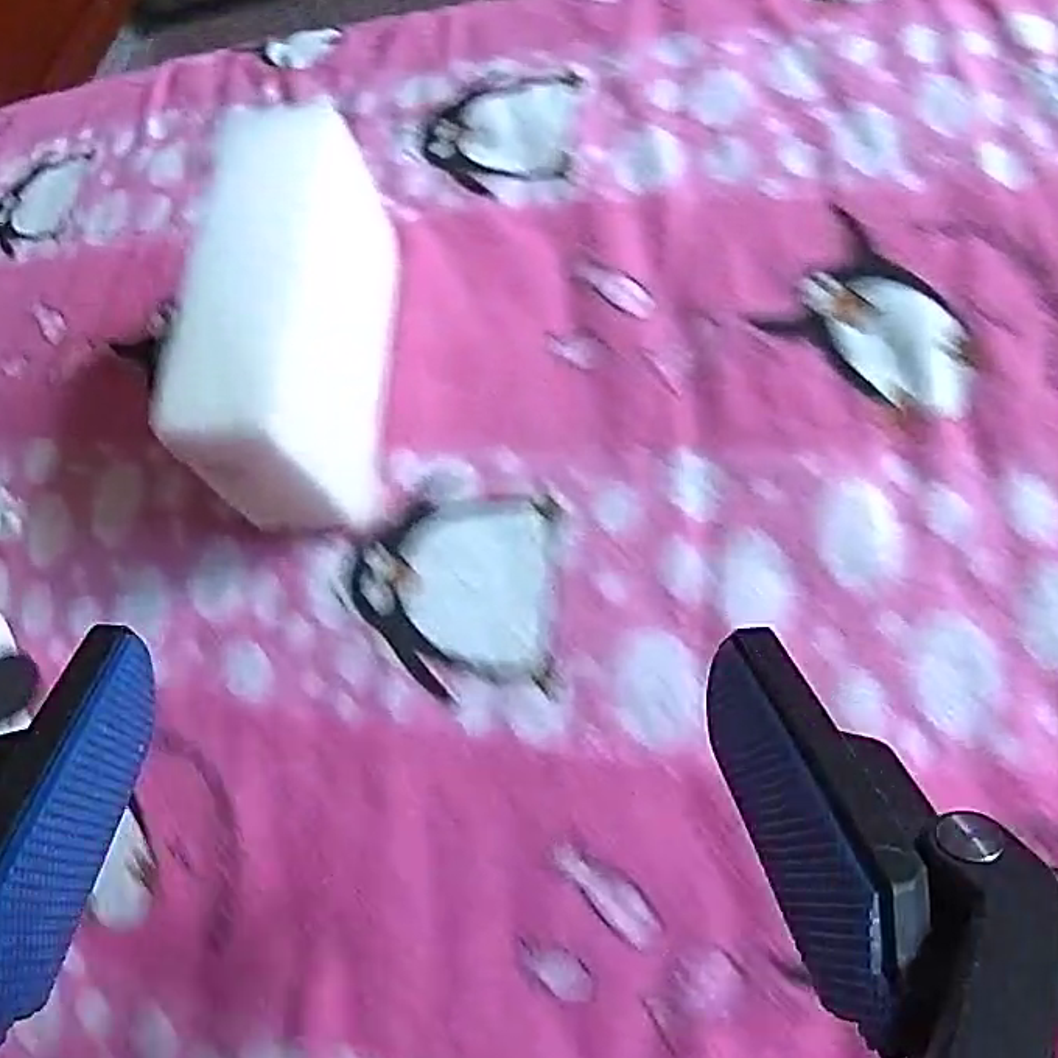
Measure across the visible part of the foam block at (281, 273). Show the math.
Physical span ≈ 9.8 cm
Opposite edges: (260, 527), (295, 105)
Span in the image = sqrt((295 - 260)^2 + (527 - 105)^2) = 423 px
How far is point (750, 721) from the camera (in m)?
0.097
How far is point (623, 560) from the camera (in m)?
0.197
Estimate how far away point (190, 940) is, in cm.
18.8
